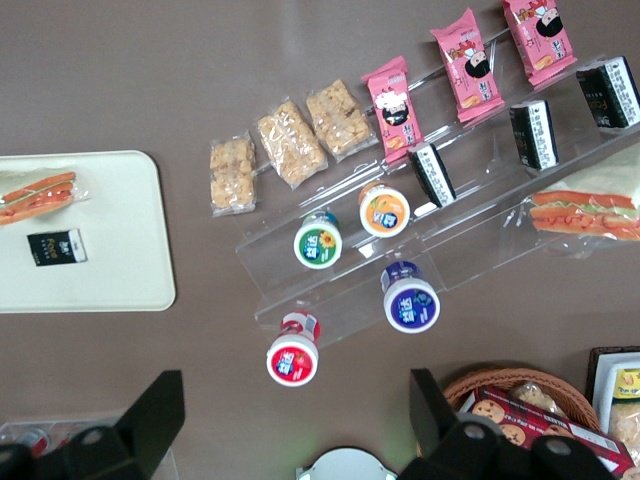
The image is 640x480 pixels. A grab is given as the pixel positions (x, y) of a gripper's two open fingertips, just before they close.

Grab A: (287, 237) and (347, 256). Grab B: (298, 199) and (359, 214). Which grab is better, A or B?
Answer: A

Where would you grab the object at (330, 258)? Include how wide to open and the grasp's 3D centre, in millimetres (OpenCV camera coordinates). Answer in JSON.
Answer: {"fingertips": [[290, 231], [349, 247]], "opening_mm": 74, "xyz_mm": [-6, -2, 468]}

